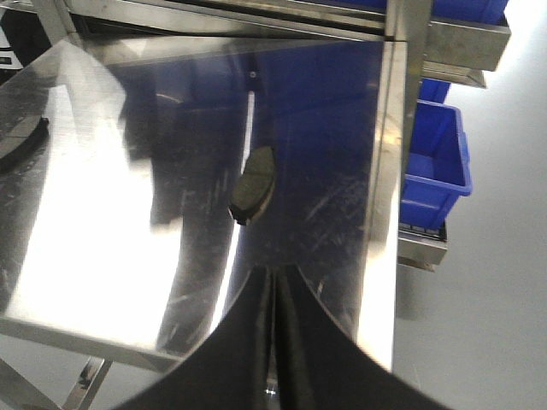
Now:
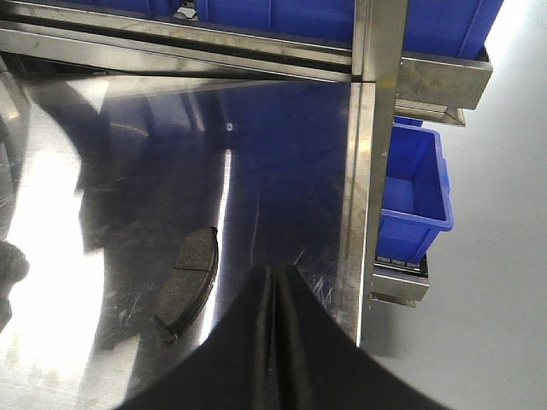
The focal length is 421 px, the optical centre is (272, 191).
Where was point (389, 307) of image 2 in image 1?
[409, 271]
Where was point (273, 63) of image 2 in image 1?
[313, 25]
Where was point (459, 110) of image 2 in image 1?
[480, 72]
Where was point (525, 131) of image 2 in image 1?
[543, 116]
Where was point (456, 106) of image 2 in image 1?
[478, 67]
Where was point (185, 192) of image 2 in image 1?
[244, 124]
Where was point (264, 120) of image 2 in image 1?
[308, 71]
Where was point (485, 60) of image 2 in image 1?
[505, 25]
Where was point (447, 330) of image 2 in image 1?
[462, 296]
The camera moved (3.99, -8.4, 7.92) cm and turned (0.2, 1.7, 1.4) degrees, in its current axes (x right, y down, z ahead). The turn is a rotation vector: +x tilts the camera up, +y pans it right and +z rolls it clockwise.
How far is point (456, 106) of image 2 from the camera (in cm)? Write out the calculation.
Match in image 1: (478, 67)
Lens distortion: small
Corrected for the turn = (478, 67) rotated by (-0.2, -1.7, -1.4) degrees = (460, 66)
Shift in y = 66 - 106 = -40 px
Pixels from centre = 66 - 191 = -125 px
Depth = (focal length × move down - pixels from centre × move ahead) / shift = (421 × (-8.4) - (-125) × 7.92) / (-40) = (-3536.4 - (-990)) / (-40) = -2546.4 / (-40) = 63.7 cm
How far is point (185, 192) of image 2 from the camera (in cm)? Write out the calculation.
Match in image 1: (244, 124)
Lens distortion: small
Corrected for the turn = (244, 124) rotated by (-0.2, -1.7, -1.4) degrees = (230, 126)
Shift in y = 126 - 192 = -66 px
Pixels from centre = 126 - 191 = -65 px
Depth = (focal length × move down - pixels from centre × move ahead) / shift = (421 × (-8.4) - (-65) × 7.92) / (-66) = (-3536.4 - (-514.8)) / (-66) = -3021.6 / (-66) = 45.8 cm
